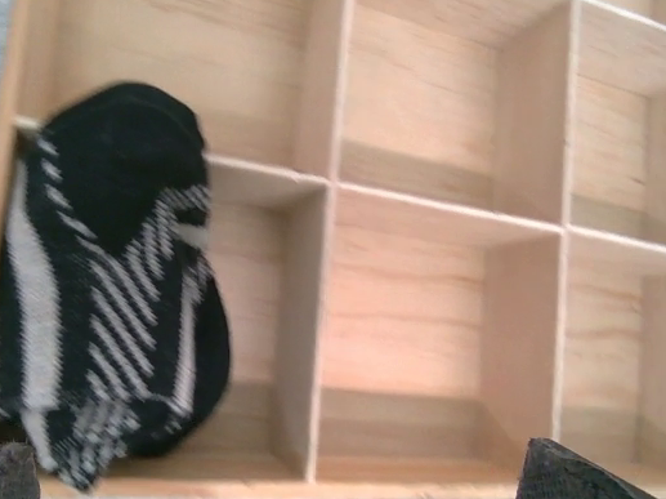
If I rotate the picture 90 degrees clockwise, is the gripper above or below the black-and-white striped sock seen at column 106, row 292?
below
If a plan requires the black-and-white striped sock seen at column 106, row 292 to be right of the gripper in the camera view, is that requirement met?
no
